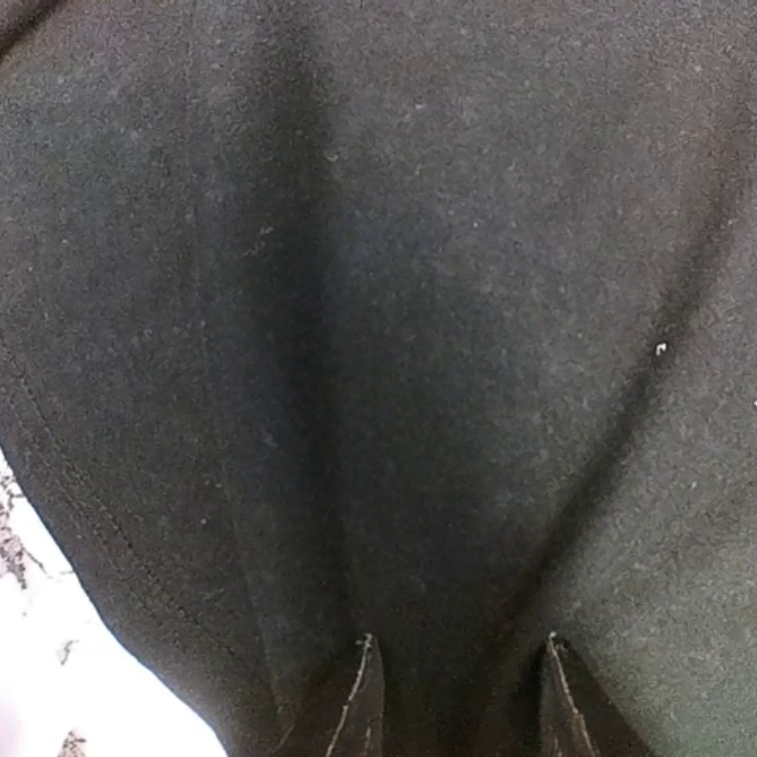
From the fingertips, the distance to the black garment at column 453, row 330 comes to 6.3 centimeters.
